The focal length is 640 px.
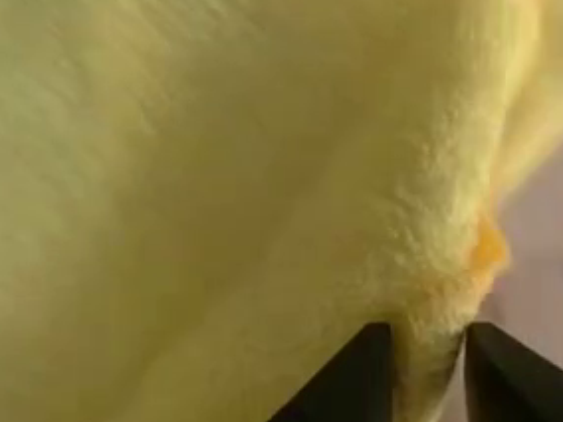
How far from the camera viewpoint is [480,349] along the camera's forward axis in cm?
9.0

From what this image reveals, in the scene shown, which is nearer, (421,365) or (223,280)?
(421,365)

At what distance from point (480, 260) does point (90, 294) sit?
0.08m

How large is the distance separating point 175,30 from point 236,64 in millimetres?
15

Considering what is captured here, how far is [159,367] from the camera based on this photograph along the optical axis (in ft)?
0.45

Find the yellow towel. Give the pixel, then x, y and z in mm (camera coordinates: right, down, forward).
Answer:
[125,157], at (-33, -11, 145)

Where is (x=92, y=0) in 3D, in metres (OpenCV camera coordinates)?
(-0.040, -0.045, 0.148)

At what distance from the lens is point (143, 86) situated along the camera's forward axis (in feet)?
0.48

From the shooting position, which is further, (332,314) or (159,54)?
(159,54)

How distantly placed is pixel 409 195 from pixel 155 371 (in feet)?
0.21

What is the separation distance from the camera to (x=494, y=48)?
131 mm

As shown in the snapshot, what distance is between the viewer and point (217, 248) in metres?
0.14

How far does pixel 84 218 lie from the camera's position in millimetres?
143

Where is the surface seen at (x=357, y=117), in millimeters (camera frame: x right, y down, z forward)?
(17, -20, 140)

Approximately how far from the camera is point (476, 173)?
125 millimetres

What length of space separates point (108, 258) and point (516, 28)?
10.0 cm

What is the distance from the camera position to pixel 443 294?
118mm
